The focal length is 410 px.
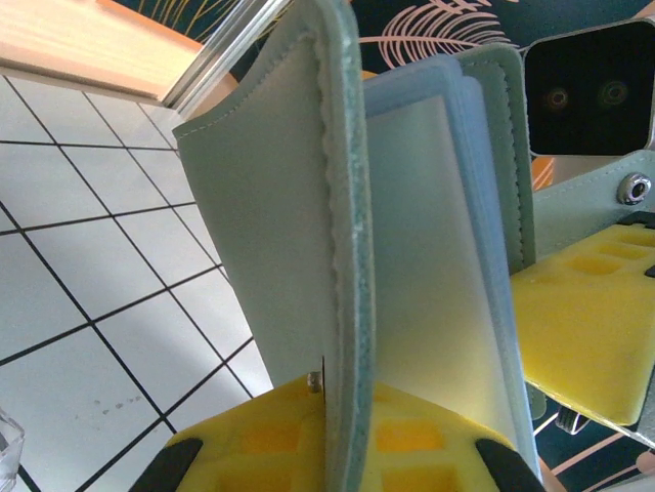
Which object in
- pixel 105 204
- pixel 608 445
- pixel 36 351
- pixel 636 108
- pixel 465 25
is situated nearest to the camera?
pixel 636 108

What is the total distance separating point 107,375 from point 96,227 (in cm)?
16.2

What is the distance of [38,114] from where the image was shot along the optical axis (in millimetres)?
445

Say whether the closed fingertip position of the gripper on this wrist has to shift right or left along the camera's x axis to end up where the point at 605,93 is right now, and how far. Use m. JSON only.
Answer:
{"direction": "right", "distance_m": 0.098}

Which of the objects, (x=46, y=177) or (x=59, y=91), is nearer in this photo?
(x=46, y=177)

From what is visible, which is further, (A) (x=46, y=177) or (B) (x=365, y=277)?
(A) (x=46, y=177)

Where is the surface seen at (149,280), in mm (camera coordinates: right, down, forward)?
(-184, 33, 422)

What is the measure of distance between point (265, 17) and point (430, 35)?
0.913 feet

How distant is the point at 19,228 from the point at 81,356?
12.7cm

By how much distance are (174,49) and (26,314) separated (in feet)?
1.68

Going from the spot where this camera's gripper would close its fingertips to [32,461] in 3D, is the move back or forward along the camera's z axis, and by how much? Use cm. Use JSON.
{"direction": "forward", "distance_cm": 15.8}

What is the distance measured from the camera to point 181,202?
1.822 ft

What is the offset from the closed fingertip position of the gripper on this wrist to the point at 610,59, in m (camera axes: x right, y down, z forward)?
(0.096, -0.098, 0.043)

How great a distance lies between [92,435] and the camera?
287 mm

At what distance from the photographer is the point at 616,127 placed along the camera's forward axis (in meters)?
0.14

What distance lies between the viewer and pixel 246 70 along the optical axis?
0.73 m

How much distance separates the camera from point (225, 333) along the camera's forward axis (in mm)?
461

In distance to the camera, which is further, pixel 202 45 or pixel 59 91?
pixel 202 45

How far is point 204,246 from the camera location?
53.3cm

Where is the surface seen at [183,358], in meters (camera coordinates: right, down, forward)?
(-0.139, 0.107, 0.394)

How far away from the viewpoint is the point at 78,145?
46.4cm

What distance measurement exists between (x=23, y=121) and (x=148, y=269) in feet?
0.66

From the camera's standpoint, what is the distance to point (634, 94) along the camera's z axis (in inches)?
5.34

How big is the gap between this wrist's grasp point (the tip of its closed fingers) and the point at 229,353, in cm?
37.8

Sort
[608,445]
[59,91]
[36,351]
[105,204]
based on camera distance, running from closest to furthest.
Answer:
[36,351]
[105,204]
[59,91]
[608,445]

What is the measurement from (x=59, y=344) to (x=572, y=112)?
359 millimetres

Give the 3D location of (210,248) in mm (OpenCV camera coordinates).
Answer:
(-154, 0, 540)
